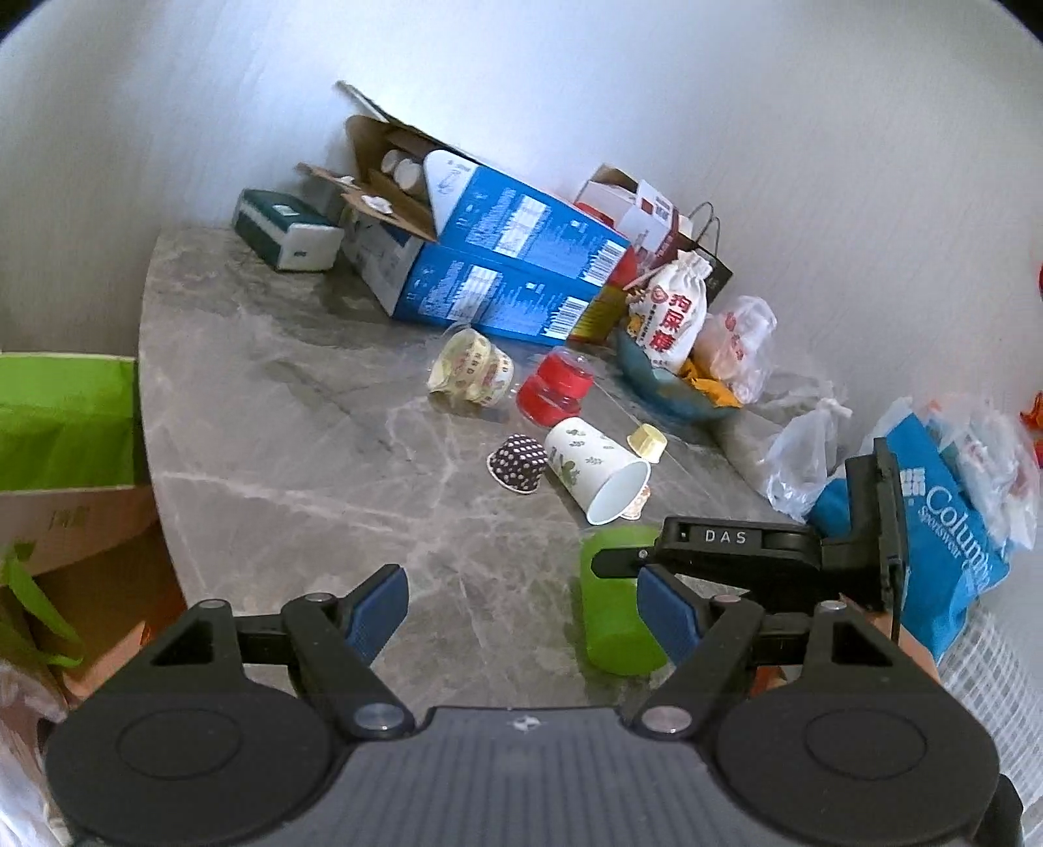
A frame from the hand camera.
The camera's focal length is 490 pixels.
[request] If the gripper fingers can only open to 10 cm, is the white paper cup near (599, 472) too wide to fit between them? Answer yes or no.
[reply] no
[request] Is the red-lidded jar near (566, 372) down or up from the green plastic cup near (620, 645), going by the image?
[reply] up
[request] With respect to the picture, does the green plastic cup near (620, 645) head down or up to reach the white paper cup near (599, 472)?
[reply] up
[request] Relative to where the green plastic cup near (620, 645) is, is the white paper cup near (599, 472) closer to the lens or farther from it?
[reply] farther
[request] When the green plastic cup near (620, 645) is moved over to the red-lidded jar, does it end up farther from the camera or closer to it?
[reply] farther
